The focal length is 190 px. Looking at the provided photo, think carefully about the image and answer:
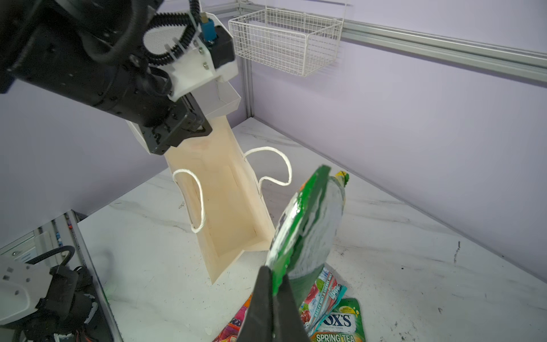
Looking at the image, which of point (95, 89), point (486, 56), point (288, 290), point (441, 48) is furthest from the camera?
point (441, 48)

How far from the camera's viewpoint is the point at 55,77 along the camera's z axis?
0.141m

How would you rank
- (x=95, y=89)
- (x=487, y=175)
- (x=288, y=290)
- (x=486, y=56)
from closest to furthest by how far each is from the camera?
1. (x=288, y=290)
2. (x=95, y=89)
3. (x=486, y=56)
4. (x=487, y=175)

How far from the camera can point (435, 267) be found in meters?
0.470

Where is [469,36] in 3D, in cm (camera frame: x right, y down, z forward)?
(37.1, -22.4, 35.6)

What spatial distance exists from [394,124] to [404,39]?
195mm

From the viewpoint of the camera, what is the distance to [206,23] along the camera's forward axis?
19.6 cm

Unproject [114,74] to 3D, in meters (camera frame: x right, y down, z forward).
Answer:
(-0.136, -0.074, 0.167)

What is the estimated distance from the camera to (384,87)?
19.66 inches

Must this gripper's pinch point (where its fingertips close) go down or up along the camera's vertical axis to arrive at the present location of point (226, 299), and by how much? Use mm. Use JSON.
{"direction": "down", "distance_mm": 232}

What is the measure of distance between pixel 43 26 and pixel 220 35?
137 millimetres

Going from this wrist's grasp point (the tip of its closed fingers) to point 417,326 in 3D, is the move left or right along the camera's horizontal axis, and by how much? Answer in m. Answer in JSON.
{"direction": "right", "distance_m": 0.306}

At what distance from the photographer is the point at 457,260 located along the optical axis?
0.478 meters

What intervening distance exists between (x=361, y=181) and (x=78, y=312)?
2.521ft

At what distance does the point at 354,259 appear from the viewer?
48.4 cm

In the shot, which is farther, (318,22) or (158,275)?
(318,22)

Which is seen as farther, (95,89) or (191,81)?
(191,81)

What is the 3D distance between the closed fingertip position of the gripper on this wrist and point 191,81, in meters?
0.204

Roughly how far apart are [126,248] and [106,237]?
0.075 m

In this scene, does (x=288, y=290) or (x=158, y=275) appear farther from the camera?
(x=158, y=275)

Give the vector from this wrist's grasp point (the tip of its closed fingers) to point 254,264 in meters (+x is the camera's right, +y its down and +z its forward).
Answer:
(-0.039, 0.182, 0.383)

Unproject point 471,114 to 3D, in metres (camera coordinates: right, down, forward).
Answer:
(0.432, -0.102, 0.409)

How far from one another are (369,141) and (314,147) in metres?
0.220

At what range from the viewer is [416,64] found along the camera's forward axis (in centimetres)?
43.1

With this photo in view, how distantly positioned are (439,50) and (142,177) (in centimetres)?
90.3

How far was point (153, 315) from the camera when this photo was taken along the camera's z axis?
0.412 m

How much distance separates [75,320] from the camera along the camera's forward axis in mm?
375
